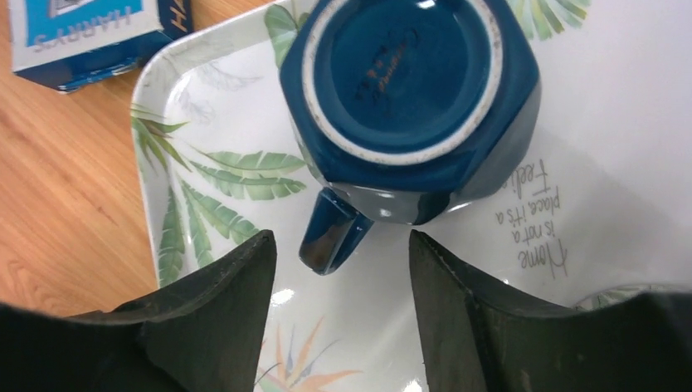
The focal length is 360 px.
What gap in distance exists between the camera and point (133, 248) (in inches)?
9.46

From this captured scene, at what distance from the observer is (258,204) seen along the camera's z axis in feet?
0.70

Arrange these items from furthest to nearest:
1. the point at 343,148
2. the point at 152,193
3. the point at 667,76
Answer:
1. the point at 152,193
2. the point at 667,76
3. the point at 343,148

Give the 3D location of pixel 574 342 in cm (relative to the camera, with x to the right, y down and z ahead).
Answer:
(2.9, 1.9, 4.5)

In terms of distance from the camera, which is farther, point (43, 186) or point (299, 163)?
point (43, 186)

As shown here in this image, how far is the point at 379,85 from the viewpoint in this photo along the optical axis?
0.285 feet

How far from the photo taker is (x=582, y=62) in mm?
175

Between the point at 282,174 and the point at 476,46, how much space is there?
15.0 cm

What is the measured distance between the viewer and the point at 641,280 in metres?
0.17

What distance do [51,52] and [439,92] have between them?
256 millimetres

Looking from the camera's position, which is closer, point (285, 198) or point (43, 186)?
point (285, 198)

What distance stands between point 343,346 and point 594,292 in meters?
0.13

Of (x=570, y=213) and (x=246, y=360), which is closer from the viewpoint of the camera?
(x=246, y=360)

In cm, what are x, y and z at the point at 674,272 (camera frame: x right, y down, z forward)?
(15.2, 3.5, 16.4)

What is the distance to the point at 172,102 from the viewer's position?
232 mm

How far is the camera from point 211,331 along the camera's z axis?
0.07 metres

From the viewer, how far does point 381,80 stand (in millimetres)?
87

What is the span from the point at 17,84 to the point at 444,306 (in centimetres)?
34.7

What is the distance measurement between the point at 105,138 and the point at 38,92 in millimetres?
73

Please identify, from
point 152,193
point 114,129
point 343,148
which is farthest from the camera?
point 114,129

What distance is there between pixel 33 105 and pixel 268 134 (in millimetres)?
198

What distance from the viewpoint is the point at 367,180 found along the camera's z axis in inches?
3.43

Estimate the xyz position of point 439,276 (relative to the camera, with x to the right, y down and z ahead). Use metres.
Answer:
(0.025, 0.021, 0.096)
